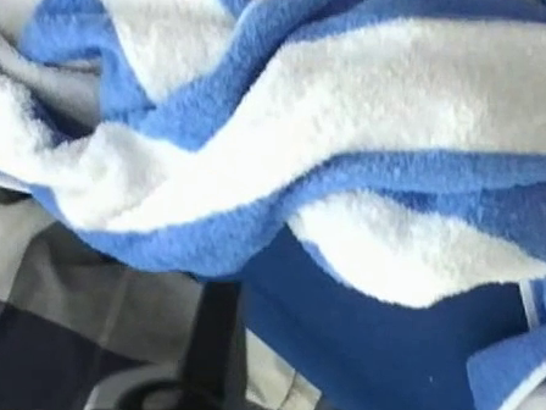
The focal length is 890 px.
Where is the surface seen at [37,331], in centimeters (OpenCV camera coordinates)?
(-14.1, 7.6, 54.3)

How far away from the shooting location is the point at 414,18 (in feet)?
1.32

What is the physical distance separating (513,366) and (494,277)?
18.9 cm

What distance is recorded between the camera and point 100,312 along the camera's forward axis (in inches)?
22.07

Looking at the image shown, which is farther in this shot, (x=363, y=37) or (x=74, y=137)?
(x=74, y=137)

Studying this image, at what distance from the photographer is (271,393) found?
2.081 feet

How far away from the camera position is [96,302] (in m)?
0.56

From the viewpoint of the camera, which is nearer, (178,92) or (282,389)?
(178,92)

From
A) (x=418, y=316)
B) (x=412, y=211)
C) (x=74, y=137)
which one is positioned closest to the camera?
(x=412, y=211)

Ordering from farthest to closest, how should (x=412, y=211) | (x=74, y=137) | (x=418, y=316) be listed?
(x=418, y=316) → (x=74, y=137) → (x=412, y=211)

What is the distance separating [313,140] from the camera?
1.298 feet

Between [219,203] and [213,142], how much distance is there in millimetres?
29

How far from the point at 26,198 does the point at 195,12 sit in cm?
19.2

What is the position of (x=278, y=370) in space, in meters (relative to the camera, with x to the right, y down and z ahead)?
(0.004, 0.117, 0.632)

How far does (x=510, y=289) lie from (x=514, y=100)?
22.2 centimetres

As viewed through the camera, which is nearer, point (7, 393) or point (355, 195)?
point (355, 195)

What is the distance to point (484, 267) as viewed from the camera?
0.39 metres

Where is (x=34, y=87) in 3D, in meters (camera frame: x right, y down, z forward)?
(-0.131, -0.065, 0.501)

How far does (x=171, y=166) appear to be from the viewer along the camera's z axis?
437 mm

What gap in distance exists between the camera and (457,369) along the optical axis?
1.946ft

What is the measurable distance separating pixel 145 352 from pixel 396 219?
0.764 feet

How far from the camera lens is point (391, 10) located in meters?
0.41

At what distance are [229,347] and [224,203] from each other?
0.948 ft
